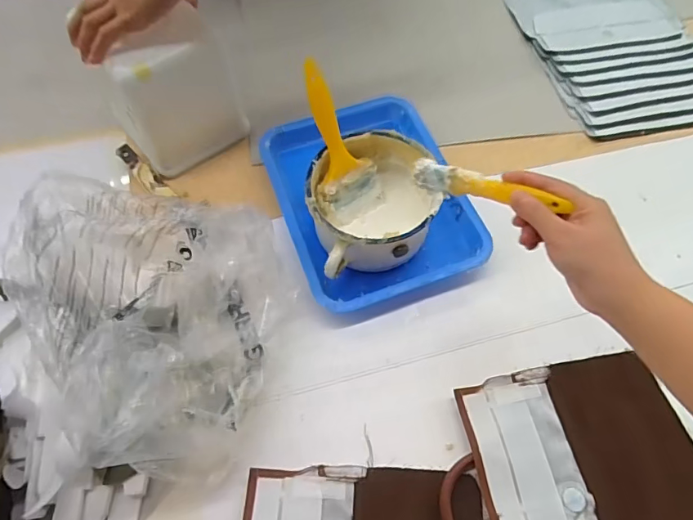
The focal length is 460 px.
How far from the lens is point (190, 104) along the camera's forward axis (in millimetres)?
541

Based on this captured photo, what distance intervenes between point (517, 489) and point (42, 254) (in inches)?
19.26

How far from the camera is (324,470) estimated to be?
0.438 metres

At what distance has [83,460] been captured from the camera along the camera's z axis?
1.354ft

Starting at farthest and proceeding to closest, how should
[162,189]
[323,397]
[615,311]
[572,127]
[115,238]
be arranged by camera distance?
1. [572,127]
2. [162,189]
3. [323,397]
4. [115,238]
5. [615,311]

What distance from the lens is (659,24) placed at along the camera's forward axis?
2.463 ft

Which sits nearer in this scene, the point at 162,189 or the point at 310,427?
the point at 310,427

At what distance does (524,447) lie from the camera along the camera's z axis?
0.449 m

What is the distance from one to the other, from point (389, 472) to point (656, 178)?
54.3 centimetres

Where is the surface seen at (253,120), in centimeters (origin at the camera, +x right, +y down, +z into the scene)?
(-17.0, -25.6, 83.9)

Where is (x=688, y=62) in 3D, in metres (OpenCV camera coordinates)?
(0.538, -0.310, 0.719)

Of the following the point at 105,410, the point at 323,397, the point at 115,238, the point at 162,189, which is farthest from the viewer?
the point at 162,189

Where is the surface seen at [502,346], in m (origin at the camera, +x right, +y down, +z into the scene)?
(0.175, 0.096, 0.511)

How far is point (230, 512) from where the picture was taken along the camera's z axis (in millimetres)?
425

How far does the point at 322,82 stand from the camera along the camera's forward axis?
47.7 cm

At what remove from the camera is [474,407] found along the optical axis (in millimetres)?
466

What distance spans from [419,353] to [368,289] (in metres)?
0.093

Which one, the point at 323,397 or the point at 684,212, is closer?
the point at 323,397

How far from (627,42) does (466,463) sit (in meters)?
0.705

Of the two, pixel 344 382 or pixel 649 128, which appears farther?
pixel 649 128

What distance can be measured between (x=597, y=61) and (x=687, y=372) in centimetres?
59.9

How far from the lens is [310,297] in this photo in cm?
50.7

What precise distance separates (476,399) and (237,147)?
443 mm
